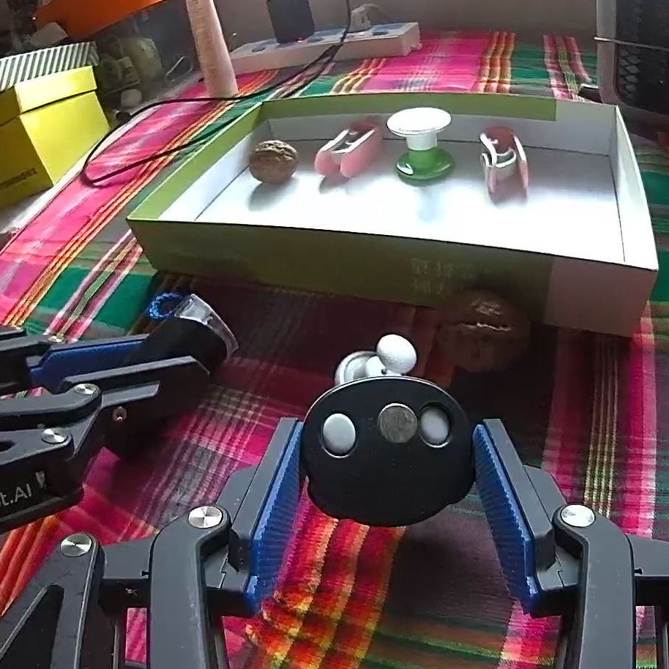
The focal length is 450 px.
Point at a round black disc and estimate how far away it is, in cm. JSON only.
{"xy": [386, 459], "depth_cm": 11.2}
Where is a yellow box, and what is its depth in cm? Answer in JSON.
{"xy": [14, 148], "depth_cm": 34.5}
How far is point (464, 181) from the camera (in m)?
0.239
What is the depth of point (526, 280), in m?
0.152
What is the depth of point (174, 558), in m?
0.064
